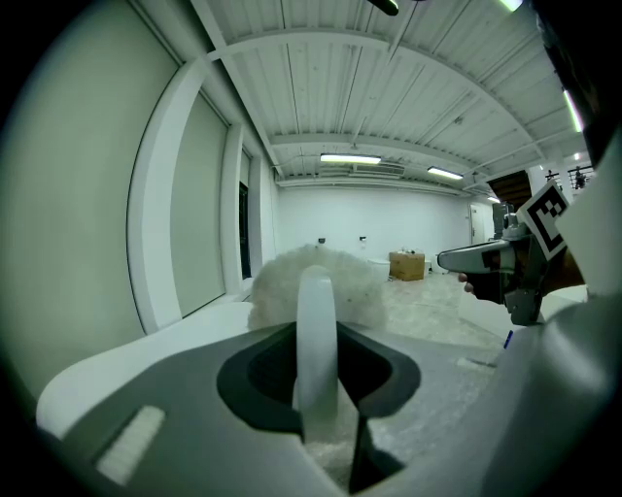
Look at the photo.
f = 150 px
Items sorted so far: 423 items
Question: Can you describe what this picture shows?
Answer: It is a wide-angle view from a gripper in a white room with a ribbed ceiling, with a fluffy pale object in front, a brown box in the background and another device held at the right.

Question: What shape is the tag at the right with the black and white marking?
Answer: It is a flat square, tilted at an angle.

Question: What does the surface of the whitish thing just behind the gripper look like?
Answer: It looks fluffy and fuzzy.

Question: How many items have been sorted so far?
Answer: 423 items

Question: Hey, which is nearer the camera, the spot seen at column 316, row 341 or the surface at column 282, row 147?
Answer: the spot seen at column 316, row 341

